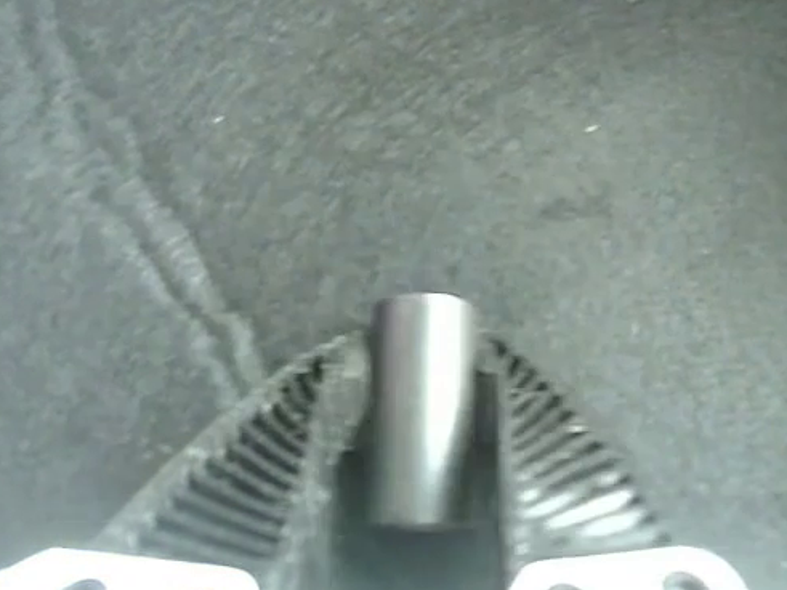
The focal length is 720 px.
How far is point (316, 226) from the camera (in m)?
0.126
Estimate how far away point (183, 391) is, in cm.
11.4
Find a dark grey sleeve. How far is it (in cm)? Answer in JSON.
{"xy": [422, 430], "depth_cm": 10.5}
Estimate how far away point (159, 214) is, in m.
0.124
